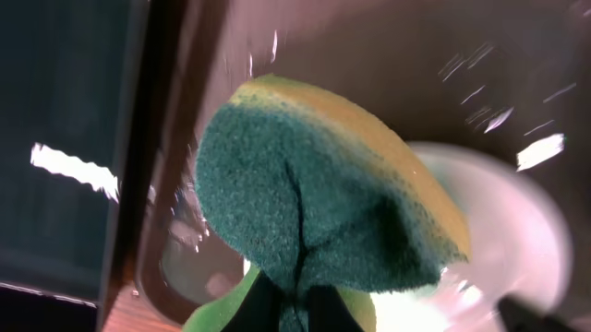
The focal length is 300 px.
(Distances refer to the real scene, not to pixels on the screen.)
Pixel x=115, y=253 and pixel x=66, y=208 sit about 4.4 centimetres from each other.
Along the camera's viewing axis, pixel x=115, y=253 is 20.8 centimetres out.
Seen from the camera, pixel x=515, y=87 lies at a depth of 17.2 centimetres.
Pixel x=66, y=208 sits 20.0 centimetres from the camera.
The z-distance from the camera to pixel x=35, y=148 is 18.4 centimetres.
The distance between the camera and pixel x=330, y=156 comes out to 7.1 centimetres.
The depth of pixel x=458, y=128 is 18.0 centimetres.
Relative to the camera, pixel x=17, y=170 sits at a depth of 18.9 centimetres.
